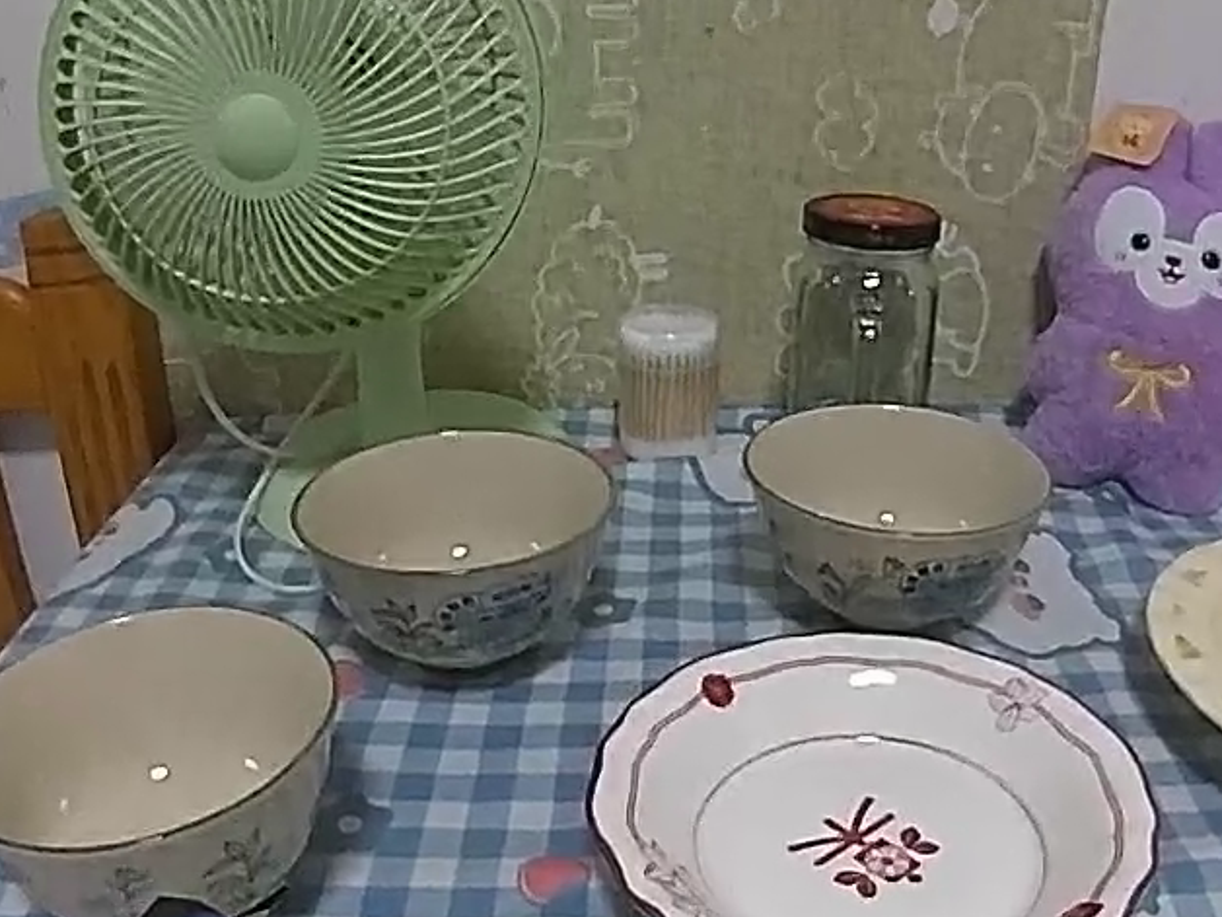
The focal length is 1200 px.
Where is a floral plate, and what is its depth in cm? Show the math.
Location: (833, 818)
Opposite edges: (592, 820), (1152, 820)
Span in pixels = 1152 - 592 = 560 px
True span: about 17.4 cm
Depth = focal length * true span / span in pixels = 1200 * 17.4 / 560 = 37.3 cm
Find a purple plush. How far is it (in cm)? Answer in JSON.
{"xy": [1168, 263], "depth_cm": 58.9}
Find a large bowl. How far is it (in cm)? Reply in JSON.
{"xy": [909, 546], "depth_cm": 44.0}
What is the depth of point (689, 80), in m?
0.62
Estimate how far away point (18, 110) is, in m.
0.59
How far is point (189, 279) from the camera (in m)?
0.45
